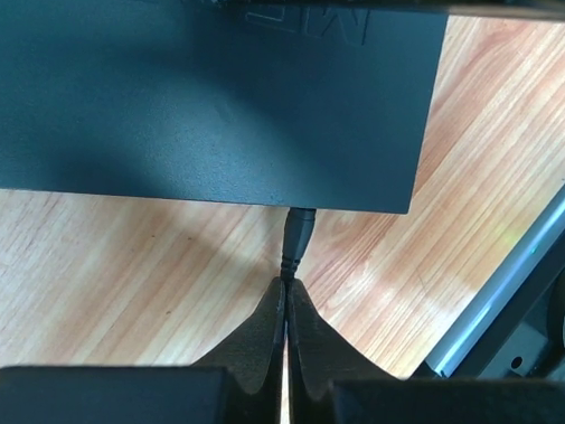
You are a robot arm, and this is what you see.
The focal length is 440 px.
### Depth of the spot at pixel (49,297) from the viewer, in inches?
Somewhere near 5.0 in.

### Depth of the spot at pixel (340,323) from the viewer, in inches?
Somewhere near 6.4 in.

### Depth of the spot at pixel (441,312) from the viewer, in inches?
Somewhere near 7.1 in.

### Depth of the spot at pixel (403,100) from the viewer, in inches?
Somewhere near 4.8 in.

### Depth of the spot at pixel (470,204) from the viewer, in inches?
Somewhere near 6.7 in.

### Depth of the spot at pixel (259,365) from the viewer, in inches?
Somewhere near 3.2 in.

